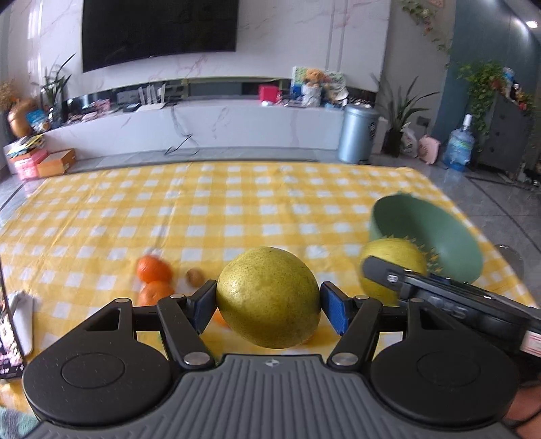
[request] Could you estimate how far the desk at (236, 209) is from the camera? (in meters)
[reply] 0.458 meters.
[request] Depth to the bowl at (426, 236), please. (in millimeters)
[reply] 398 millimeters.
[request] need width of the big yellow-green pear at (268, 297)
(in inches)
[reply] 2.2 inches.
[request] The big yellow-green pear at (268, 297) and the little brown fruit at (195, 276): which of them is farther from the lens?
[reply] The little brown fruit.
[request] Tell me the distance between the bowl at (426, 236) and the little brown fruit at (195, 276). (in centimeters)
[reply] 39.1 centimeters.
